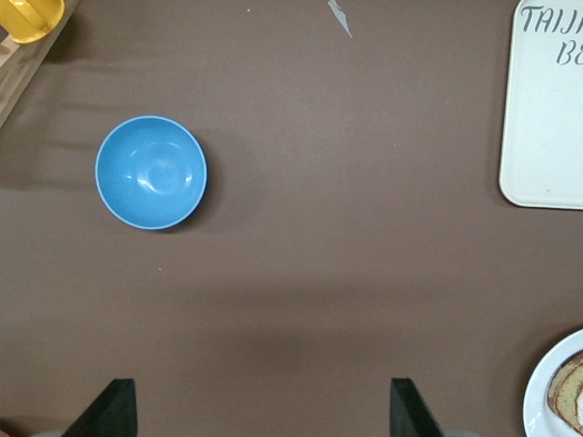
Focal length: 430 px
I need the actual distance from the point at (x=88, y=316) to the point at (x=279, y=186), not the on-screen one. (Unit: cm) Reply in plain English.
Around 31.0 centimeters.
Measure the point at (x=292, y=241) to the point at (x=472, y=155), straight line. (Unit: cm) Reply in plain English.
I'd say 25.3 centimeters.
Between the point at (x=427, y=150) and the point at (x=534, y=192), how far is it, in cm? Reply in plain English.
About 14.4 centimeters apart.
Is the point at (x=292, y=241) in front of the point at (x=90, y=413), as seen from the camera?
no
